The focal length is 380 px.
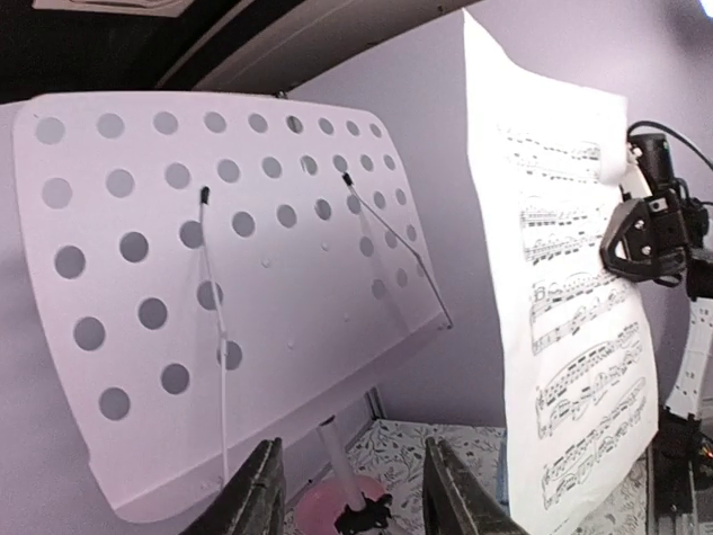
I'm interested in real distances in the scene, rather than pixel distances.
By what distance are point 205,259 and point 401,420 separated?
3.133ft

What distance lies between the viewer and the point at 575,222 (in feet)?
0.715

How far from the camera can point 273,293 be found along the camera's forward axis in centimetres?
28.3

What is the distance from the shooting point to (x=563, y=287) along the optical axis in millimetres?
201

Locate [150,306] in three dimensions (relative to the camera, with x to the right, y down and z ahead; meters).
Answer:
(-0.127, 0.025, 0.213)

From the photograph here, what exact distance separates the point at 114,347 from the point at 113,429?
49mm

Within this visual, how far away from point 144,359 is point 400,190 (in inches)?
12.79

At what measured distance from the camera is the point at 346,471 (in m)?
0.357

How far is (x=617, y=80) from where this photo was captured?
1.743 feet

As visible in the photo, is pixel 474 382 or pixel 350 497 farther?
pixel 474 382

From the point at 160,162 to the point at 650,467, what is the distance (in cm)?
86.4

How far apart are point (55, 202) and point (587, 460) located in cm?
35.7

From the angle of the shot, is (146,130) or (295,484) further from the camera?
(295,484)

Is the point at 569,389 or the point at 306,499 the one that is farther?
the point at 306,499

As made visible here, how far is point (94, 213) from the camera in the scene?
194mm

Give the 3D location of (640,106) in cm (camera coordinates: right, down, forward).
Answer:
(51.4, -28.9, 52.1)

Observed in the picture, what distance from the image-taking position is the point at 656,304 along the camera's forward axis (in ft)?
2.013

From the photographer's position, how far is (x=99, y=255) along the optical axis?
19.3 centimetres

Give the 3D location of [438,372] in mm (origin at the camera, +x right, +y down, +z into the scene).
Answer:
(209, 266, 938)

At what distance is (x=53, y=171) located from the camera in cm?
17.7

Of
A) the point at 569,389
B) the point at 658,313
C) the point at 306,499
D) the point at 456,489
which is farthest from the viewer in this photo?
the point at 306,499

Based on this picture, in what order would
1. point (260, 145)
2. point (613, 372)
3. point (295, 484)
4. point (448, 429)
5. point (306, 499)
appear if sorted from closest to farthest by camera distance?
point (613, 372)
point (260, 145)
point (306, 499)
point (295, 484)
point (448, 429)

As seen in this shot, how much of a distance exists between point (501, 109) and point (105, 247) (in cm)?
24.8
